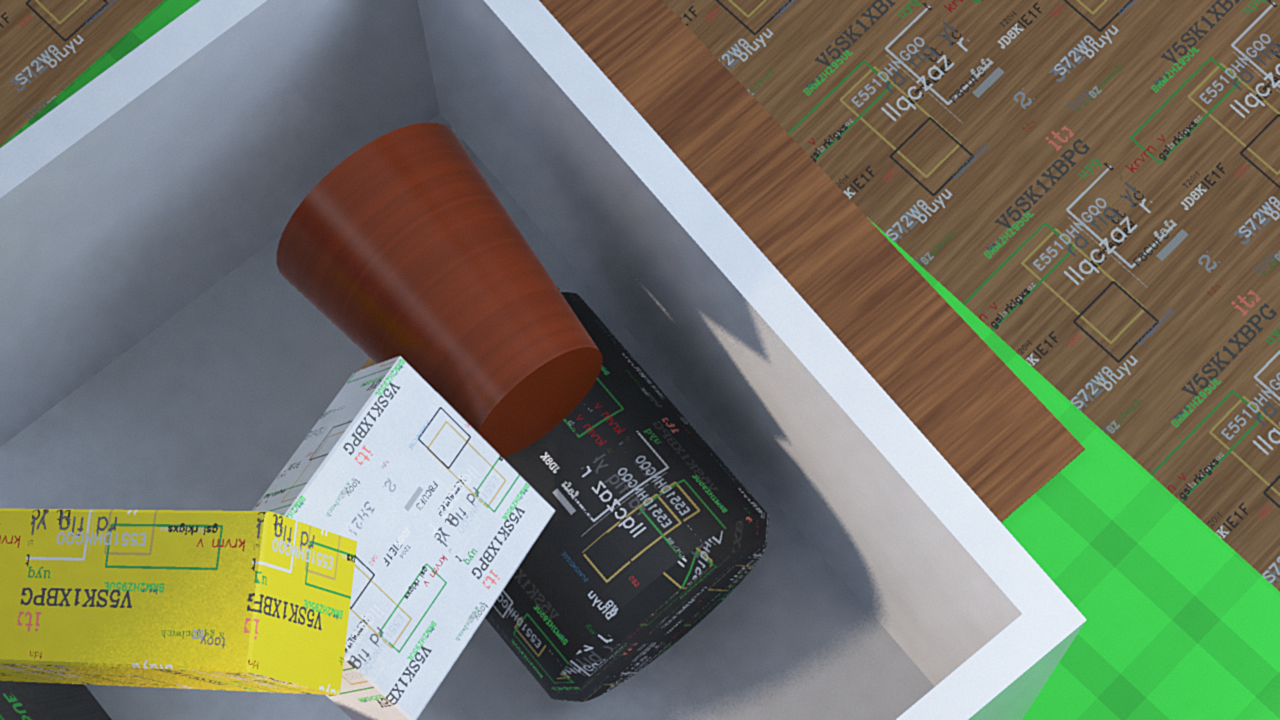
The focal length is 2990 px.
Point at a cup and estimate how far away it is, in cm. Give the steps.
Location: (441, 284)
Opposite edges: (333, 169), (573, 409)
Size in pixels = sqrt((573 - 333)**2 + (409 - 169)**2) = 339 px
Real size ~ 10.1 cm
Depth = focal length * real size / size in pixels = 2990 * 10.1 / 339 = 89.1 cm
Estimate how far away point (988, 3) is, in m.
1.974
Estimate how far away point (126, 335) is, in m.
1.000
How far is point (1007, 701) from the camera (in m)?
0.852
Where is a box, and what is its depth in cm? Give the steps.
Location: (408, 531)
Opposite edges: (283, 469), (484, 617)
Size in pixels = sqrt((484 - 283)**2 + (617 - 469)**2) = 250 px
Real size ~ 7.1 cm
Depth = focal length * real size / size in pixels = 2990 * 7.1 / 250 = 84.9 cm
